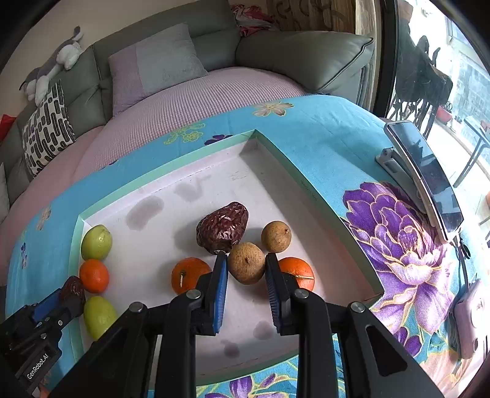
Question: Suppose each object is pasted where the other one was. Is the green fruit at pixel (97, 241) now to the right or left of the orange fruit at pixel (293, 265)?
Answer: right

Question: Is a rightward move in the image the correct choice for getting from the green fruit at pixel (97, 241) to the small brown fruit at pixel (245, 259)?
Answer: yes

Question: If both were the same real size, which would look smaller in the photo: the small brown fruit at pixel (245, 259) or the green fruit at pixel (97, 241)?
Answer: the green fruit

